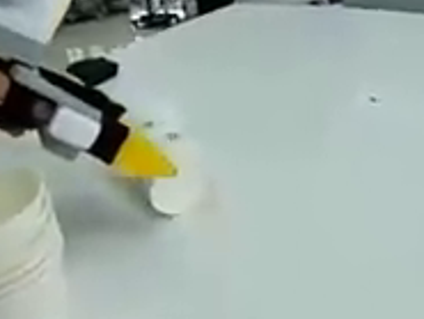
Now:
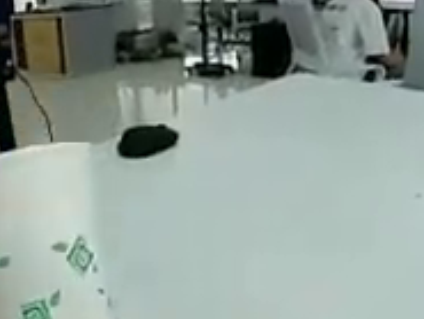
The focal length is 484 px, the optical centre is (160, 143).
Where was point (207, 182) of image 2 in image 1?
[148, 102]
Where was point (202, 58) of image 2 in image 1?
[148, 11]
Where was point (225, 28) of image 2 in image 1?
out of view
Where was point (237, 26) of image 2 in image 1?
out of view
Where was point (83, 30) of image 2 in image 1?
out of view
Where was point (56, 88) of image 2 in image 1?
hidden
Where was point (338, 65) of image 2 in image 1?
out of view
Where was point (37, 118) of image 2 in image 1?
out of view
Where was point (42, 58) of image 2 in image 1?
out of view
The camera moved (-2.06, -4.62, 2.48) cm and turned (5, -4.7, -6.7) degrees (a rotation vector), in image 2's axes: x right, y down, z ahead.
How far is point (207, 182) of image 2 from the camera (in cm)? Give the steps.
In image 1: (148, 102)
Lens distortion: small
Without the rotation = (148, 102) rotated by (-5, 4.7, 6.7) degrees = (190, 145)
Shift in y = 145 − 182 = -37 px
Pixels from centre = 145 − 143 = 2 px
Depth = (focal length × move down − pixels from centre × move ahead) / shift = (484 × (-4.62) − 2 × 2.48) / (-37) = (-2236.08 − 4.96) / (-37) = -2241.04 / (-37) = 60.6 cm
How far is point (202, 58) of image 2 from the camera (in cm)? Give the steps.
In image 1: (148, 11)
Lens distortion: small
Without the rotation = (148, 11) rotated by (-5, 4.7, 6.7) degrees = (200, 57)
Shift in x = 200 − 202 = -2 px, too small to triangulate
Depth by eye ≈ 503.9 cm
